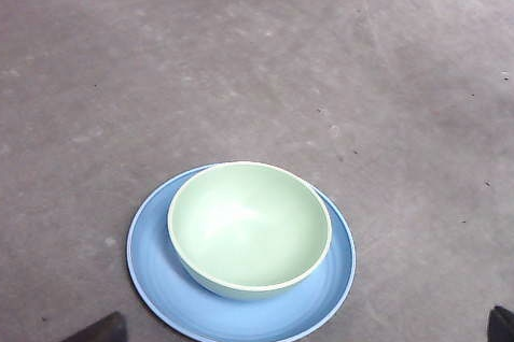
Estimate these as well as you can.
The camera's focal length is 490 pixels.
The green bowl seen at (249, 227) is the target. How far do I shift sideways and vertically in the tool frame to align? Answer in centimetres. 6.0 cm left, 11.4 cm down
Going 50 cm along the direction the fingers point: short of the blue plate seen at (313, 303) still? no
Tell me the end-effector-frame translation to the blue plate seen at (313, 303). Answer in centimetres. 0.2 cm right, 16.0 cm down, 26.7 cm forward
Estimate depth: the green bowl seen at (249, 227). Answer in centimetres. 47.4 cm
